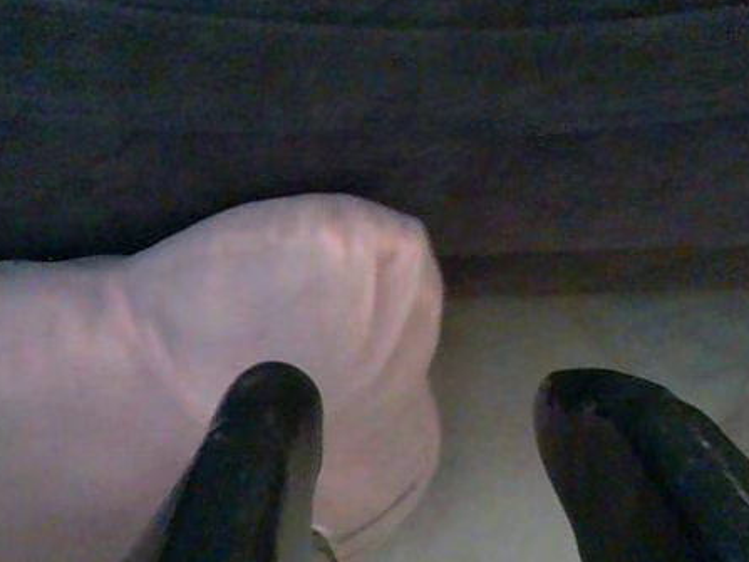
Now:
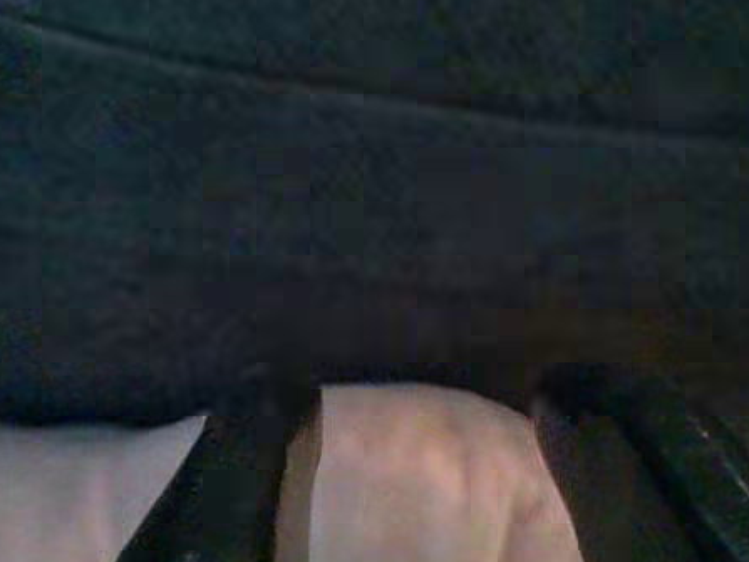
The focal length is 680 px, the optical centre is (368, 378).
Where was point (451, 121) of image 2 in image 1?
[308, 31]
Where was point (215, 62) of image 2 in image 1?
[158, 7]
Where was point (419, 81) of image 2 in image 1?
[285, 8]
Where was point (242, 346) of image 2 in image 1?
[196, 186]
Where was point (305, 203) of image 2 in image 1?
[226, 89]
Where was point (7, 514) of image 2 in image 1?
[60, 317]
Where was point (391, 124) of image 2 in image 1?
[272, 36]
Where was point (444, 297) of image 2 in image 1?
[323, 140]
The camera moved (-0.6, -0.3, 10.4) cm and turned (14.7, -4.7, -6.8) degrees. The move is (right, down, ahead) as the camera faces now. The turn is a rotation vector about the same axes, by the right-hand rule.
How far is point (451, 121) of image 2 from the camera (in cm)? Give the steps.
In image 1: (308, 31)
Lens distortion: small
Without the rotation = (308, 31) rotated by (-14.7, 4.7, 6.8) degrees = (395, 228)
Disparity in y = 228 − 121 = 107 px
Pixels from centre = 228 − 378 = -150 px
Depth = (focal length × move down − pixels from centre × move ahead) / disparity = (680 × (-0.3) − (-150) × 10.4) / 107 = (-204 − (-1560)) / 107 = 1356 / 107 = 12.7 cm
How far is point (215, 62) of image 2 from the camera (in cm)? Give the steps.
In image 1: (158, 7)
Lens distortion: small
Without the rotation = (158, 7) rotated by (-14.7, 4.7, 6.8) degrees = (265, 198)
Disparity in y = 198 − 62 = 136 px
Pixels from centre = 198 − 378 = -180 px
Depth = (focal length × move down − pixels from centre × move ahead) / disparity = (680 × (-0.3) − (-180) × 10.4) / 136 = (-204 − (-1872)) / 136 = 1668 / 136 = 12.3 cm
